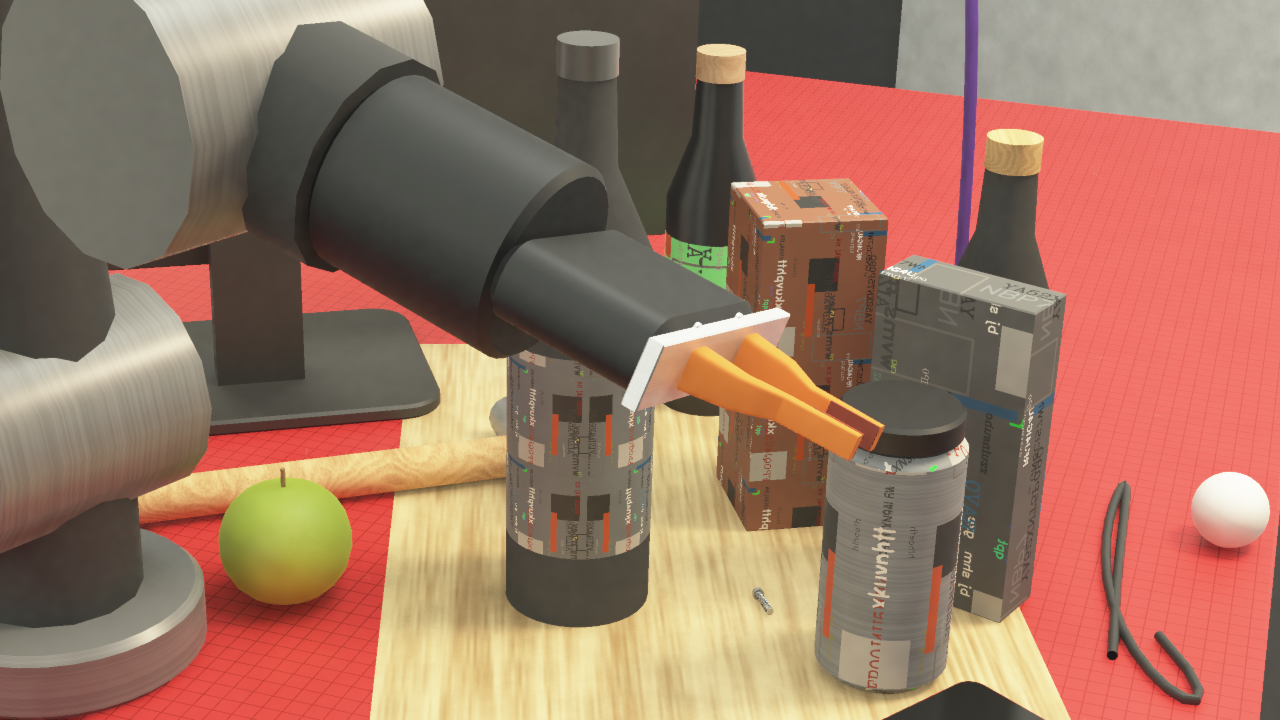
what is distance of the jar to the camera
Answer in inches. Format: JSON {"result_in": 38}
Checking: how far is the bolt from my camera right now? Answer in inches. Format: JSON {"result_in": 42}
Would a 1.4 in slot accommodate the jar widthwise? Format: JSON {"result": false}
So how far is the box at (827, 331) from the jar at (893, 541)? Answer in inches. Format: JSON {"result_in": 7}
